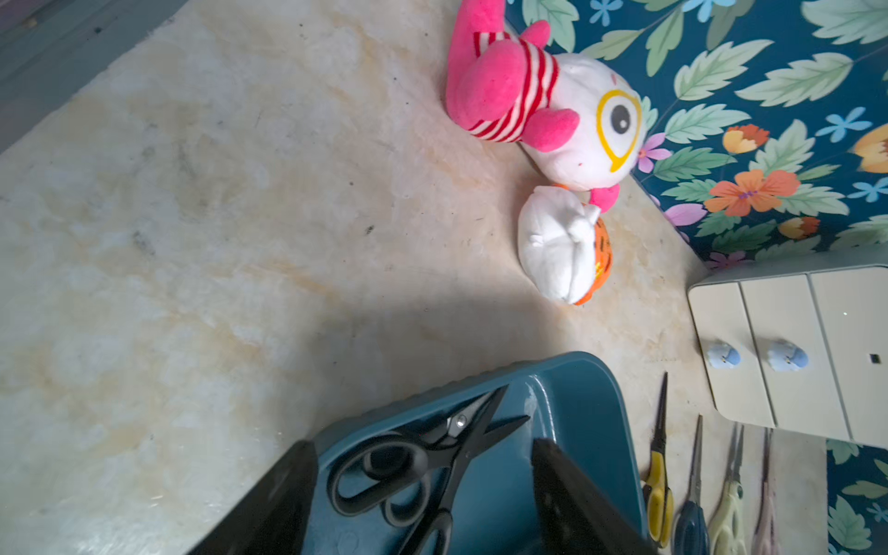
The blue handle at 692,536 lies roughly 445 millimeters from the fingertips.
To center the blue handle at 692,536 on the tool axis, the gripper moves 294 millimeters right and 310 millimeters down.
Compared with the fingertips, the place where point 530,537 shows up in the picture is lower.
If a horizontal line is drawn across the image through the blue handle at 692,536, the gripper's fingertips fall above it.
